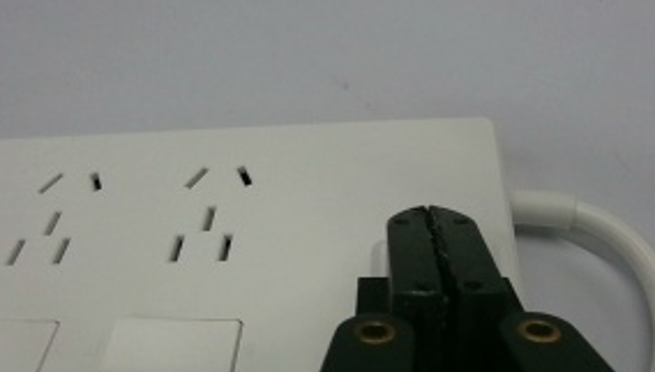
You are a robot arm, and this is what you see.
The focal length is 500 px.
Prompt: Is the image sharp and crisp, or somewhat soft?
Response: The image is somewhat soft, with fine details slightly blurred.

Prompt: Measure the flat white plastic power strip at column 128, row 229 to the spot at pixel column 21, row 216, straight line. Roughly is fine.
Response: Around 3 centimetres

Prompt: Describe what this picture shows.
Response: A black gripper with closed jaws is in front of a white power strip with slotted sockets and a white cord, on a plain pale grey surface.

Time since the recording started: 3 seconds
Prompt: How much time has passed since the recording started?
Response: 3 seconds have passed since the recording started.

